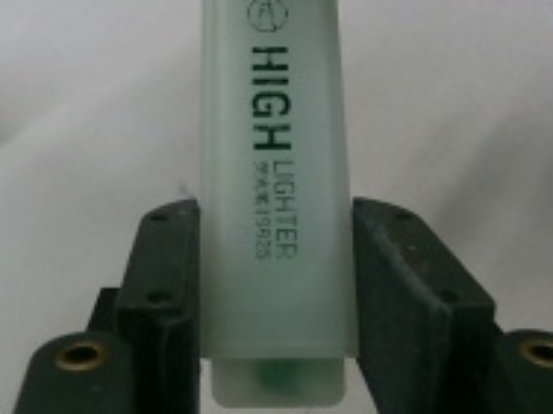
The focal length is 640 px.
Of pixel [169, 350] and pixel [210, 98], the camera is farther from pixel [210, 98].
The picture puts pixel [245, 121] at a depth of 0.091 meters.
Pixel [257, 165] has a depth from the camera of 0.089 meters.
Pixel [548, 57] lies at roughly 0.289 meters from the camera.
Out of pixel [407, 221] and pixel [516, 198], closest to the camera is pixel [407, 221].
